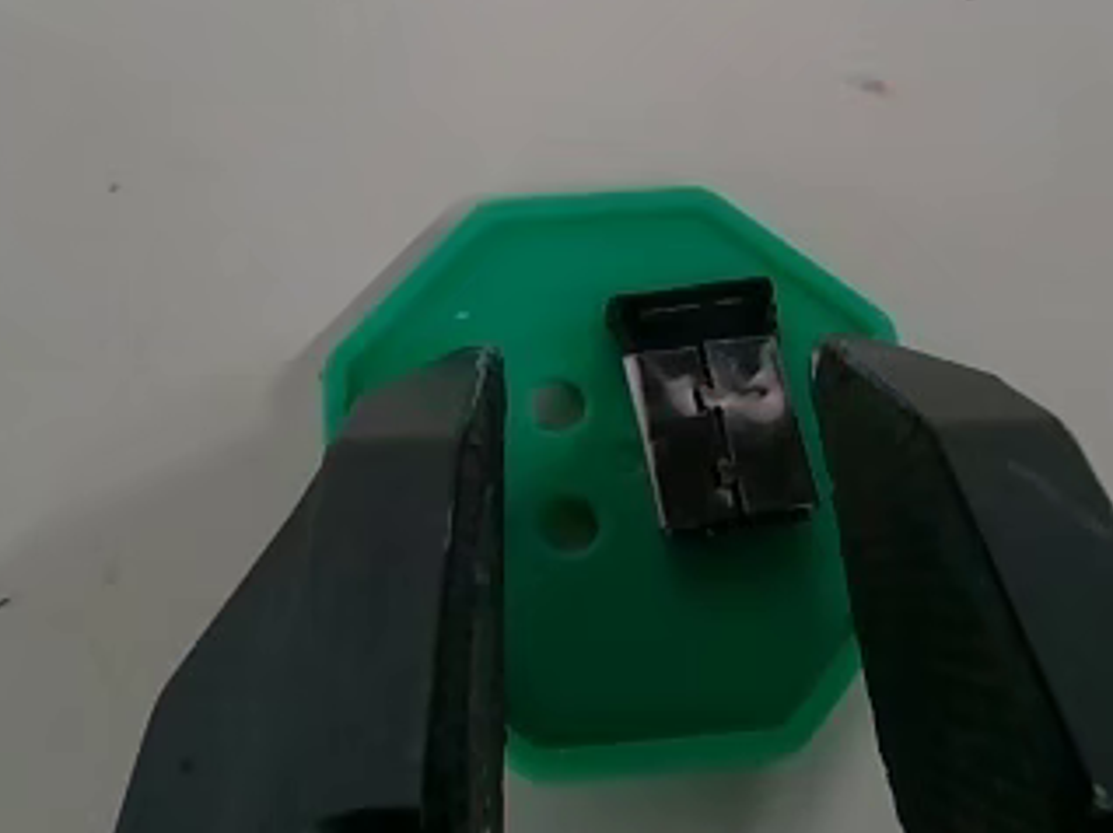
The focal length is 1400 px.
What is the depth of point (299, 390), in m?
0.111
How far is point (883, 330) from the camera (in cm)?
11.3
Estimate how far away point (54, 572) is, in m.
0.106
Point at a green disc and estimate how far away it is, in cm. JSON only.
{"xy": [603, 649], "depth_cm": 10.0}
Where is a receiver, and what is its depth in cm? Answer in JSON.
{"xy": [708, 411], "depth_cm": 10.6}
